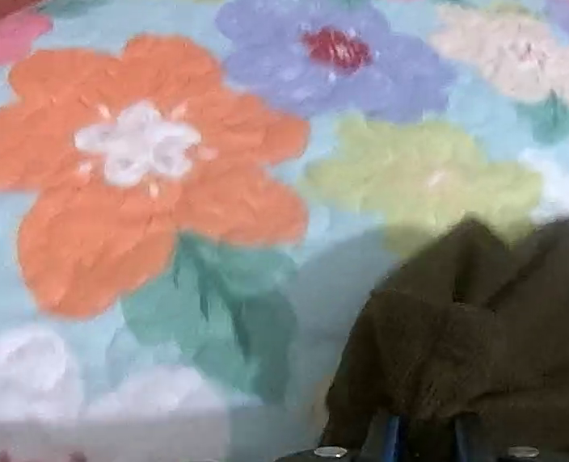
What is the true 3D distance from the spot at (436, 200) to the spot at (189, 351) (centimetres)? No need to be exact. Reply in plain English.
The Euclidean distance from the spot at (436, 200) to the spot at (189, 351) measures 15 centimetres.
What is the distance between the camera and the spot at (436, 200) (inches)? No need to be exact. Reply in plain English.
Seen from the camera, the spot at (436, 200) lies at a depth of 12 inches.
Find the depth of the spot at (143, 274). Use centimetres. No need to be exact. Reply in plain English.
In camera coordinates, the spot at (143, 274) has a depth of 23 centimetres.
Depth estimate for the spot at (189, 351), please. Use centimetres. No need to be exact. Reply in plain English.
In camera coordinates, the spot at (189, 351) has a depth of 21 centimetres.
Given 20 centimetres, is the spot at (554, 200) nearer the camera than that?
No
